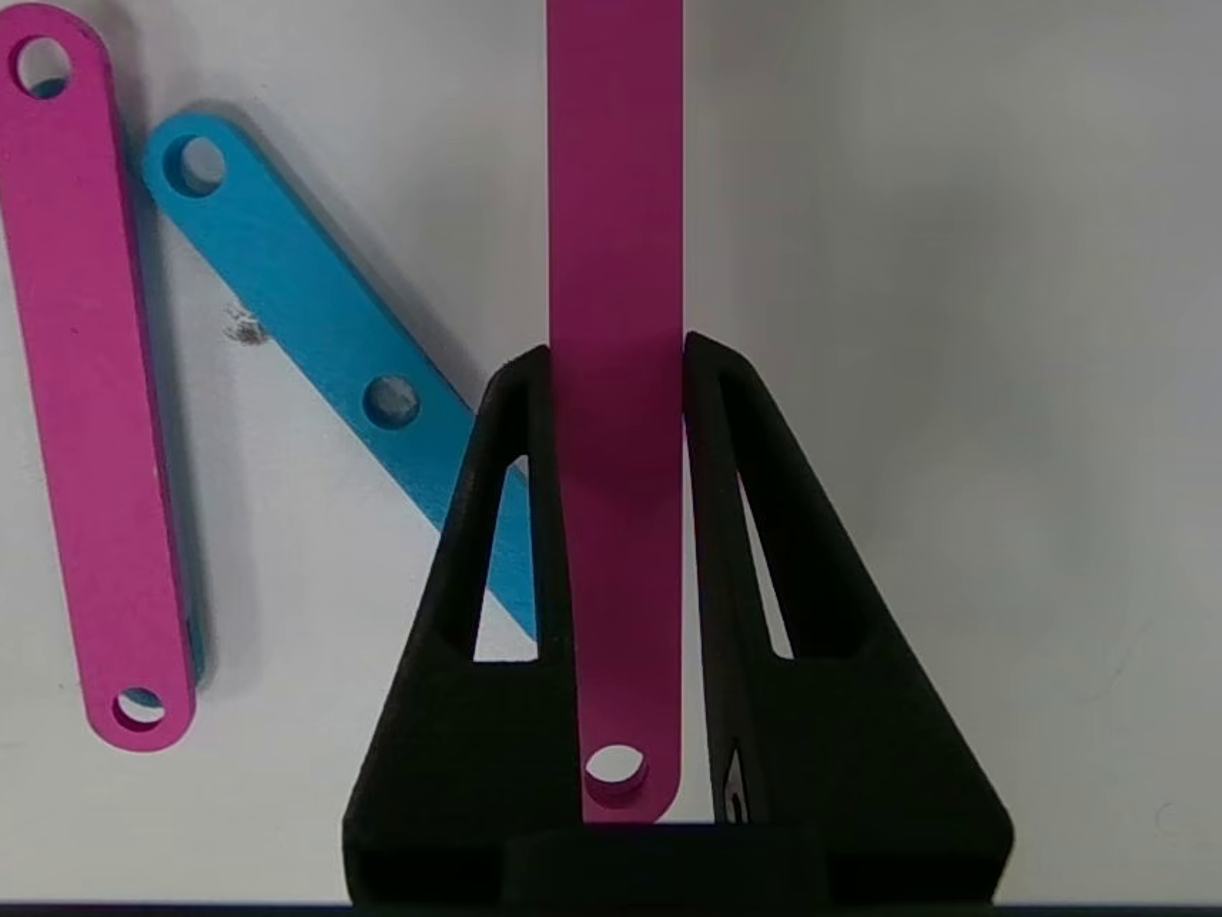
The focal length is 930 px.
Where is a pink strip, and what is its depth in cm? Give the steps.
Position in the image: (616, 9)
Endpoints: (552, 356), (680, 356)
Size in the image = 680 − 552 = 128 px
Real size ≈ 1.8 cm
Depth = focal length × real size ÷ size in the image = 930 × 1.8 ÷ 128 = 13.1 cm
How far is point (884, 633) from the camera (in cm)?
8.9
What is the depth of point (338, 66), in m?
0.154
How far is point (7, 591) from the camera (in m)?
0.178
